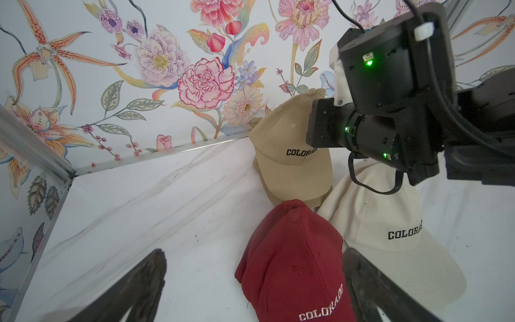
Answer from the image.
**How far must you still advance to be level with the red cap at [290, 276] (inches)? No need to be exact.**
3 in.

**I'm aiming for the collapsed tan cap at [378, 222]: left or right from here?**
Right.

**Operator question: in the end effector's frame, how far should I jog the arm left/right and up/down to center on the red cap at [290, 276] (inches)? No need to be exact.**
Right: 2 in / down: 6 in.

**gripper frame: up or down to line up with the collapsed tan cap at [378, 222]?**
Down.

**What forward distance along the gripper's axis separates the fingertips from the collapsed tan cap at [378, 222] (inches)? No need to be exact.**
7 in.

